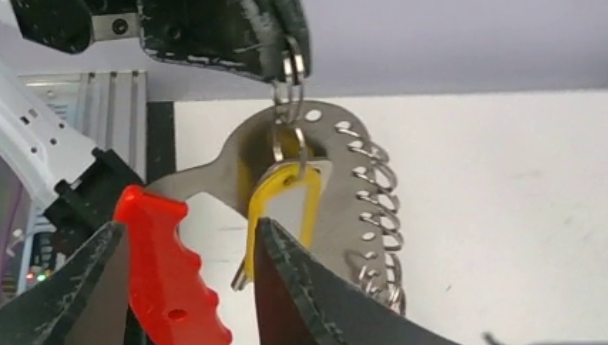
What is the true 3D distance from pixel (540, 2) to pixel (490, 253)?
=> That's roughly 0.35 meters.
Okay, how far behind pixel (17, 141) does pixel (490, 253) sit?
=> About 0.21 meters.
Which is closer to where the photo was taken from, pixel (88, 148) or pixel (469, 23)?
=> Pixel (88, 148), by the look of it.
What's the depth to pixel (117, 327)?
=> The camera is 0.12 meters from pixel (117, 327).
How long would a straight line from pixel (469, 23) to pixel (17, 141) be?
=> Estimated: 0.60 meters.
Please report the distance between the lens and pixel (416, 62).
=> Somewhere near 0.88 meters.
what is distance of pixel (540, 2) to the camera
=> Close to 0.84 meters.
